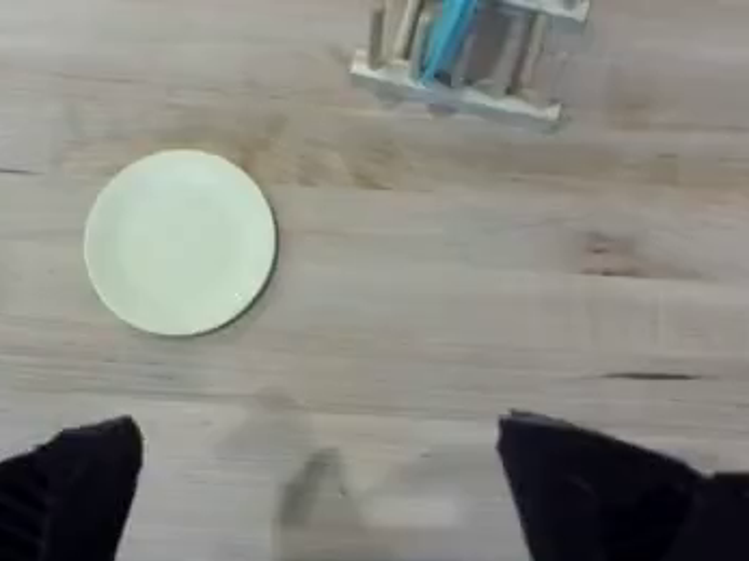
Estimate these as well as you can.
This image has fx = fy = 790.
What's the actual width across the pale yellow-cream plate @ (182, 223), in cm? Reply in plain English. A gripper closing on the pale yellow-cream plate @ (182, 223) needs an opening of about 11.6 cm.
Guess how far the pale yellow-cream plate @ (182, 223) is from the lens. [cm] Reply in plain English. The distance from the camera to the pale yellow-cream plate @ (182, 223) is 47.6 cm.
